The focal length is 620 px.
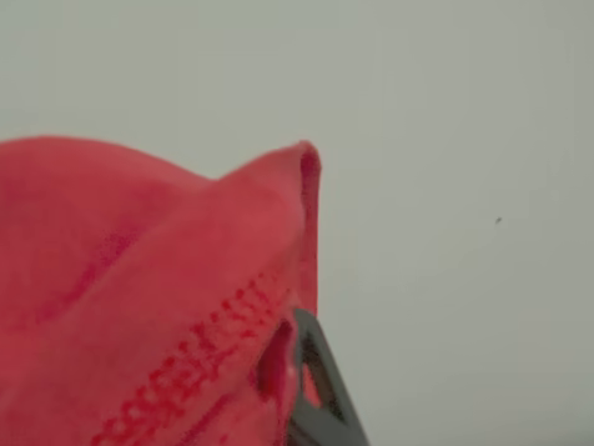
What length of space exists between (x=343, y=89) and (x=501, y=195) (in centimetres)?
13.2

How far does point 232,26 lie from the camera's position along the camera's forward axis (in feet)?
0.941

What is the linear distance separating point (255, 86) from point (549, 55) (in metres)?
0.177

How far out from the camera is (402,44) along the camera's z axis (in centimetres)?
32.2

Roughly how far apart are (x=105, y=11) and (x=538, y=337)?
1.180 ft

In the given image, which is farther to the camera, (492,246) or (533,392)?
(533,392)

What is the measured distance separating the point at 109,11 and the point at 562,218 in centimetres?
30.6

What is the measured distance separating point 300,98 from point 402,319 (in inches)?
6.32

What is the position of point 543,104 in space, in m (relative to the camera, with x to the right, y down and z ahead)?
(0.144, -0.069, 0.370)

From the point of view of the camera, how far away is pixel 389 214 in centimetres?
35.6

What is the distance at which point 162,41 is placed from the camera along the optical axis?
278mm

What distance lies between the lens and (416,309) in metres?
0.390

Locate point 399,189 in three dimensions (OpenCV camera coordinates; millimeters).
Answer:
(58, -19, 353)

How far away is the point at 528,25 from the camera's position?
0.347 meters

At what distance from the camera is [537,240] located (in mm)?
408

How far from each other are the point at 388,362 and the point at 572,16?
0.232m

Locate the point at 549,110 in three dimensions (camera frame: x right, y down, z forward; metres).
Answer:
(0.149, -0.066, 0.373)

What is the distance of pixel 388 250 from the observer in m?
0.365

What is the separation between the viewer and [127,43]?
10.70 inches
